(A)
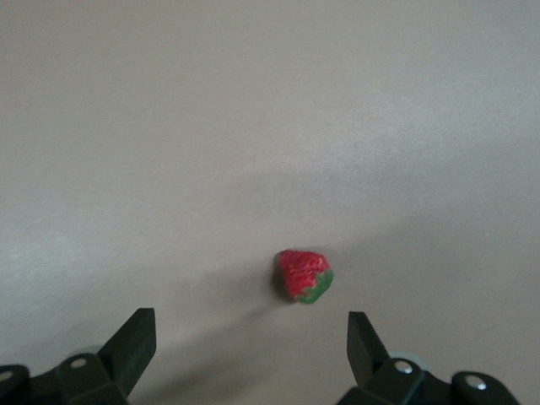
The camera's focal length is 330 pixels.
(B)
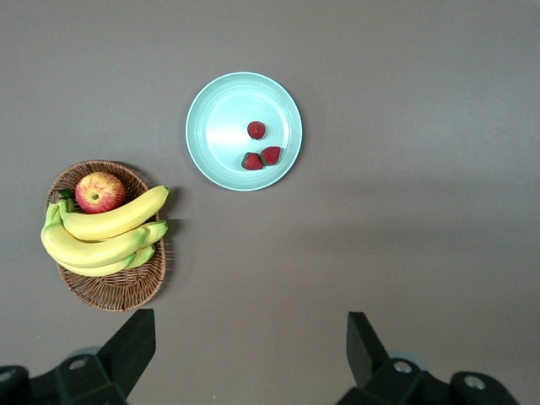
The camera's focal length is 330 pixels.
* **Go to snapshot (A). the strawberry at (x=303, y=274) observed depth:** 0.201 meters
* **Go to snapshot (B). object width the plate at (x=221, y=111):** 0.198 meters
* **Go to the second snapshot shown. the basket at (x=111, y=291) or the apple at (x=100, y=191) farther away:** the basket
